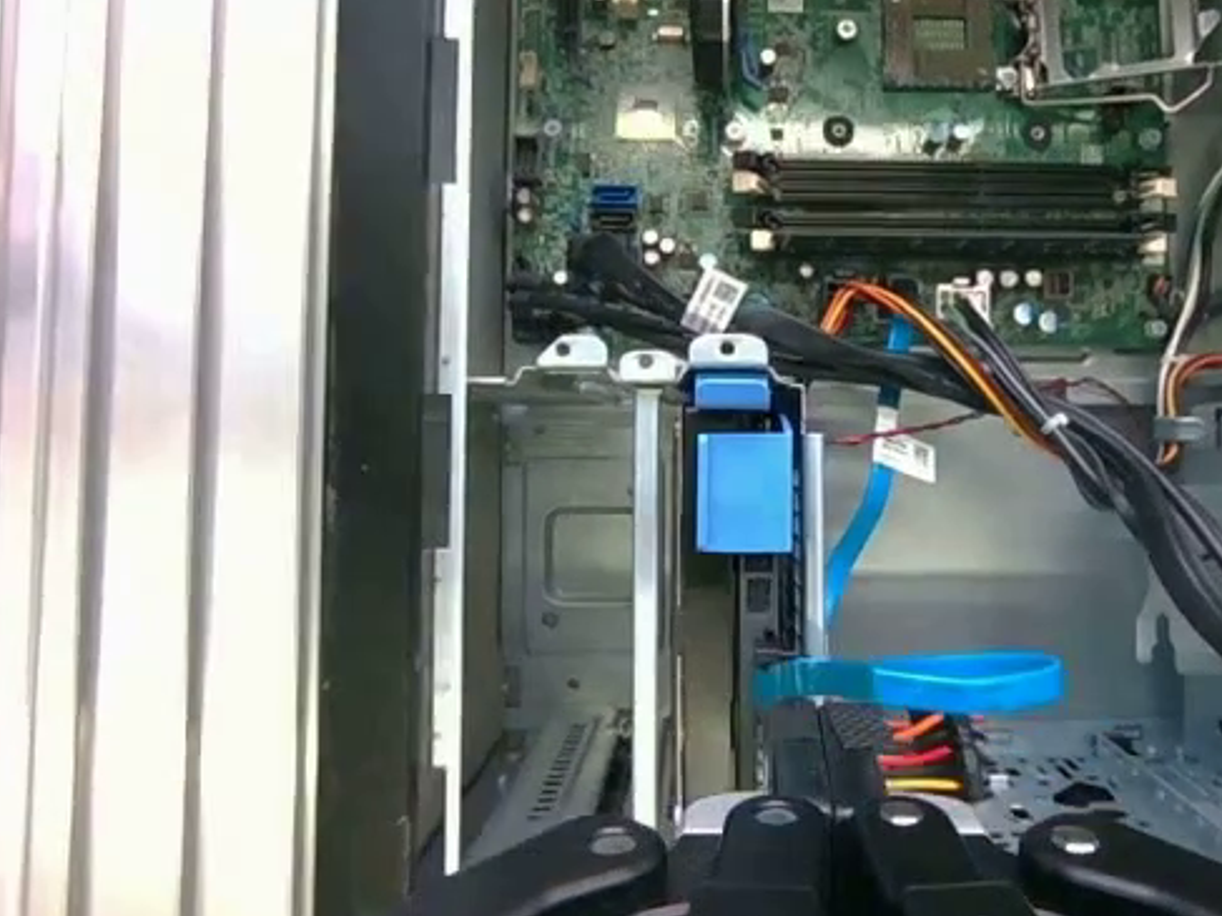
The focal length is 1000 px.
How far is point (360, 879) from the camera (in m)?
0.193
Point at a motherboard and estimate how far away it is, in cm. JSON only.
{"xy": [854, 1], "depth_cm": 37.3}
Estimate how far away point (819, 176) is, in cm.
36.2
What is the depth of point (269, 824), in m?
0.360
